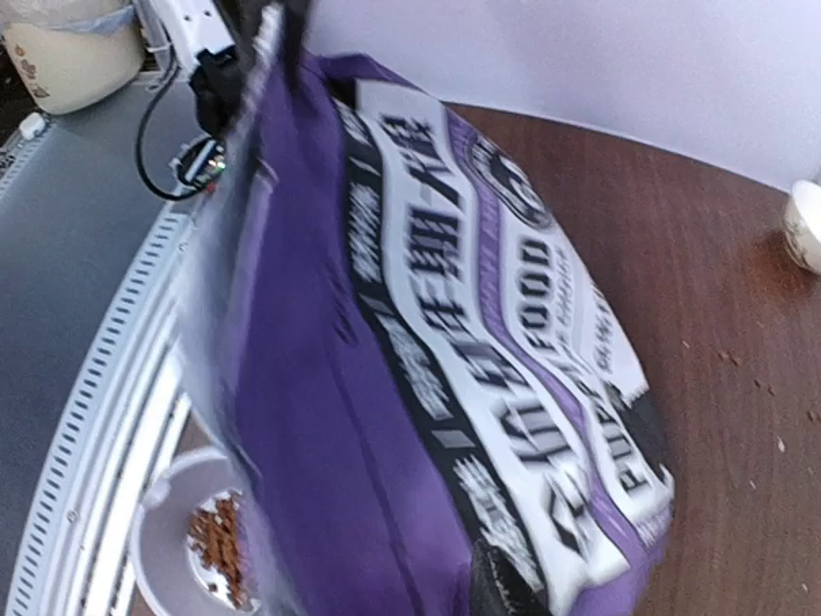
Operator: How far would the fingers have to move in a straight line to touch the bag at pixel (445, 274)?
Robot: Roughly 108 millimetres.
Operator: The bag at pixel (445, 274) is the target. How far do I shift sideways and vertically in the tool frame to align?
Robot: 17 millimetres right / 35 millimetres up.
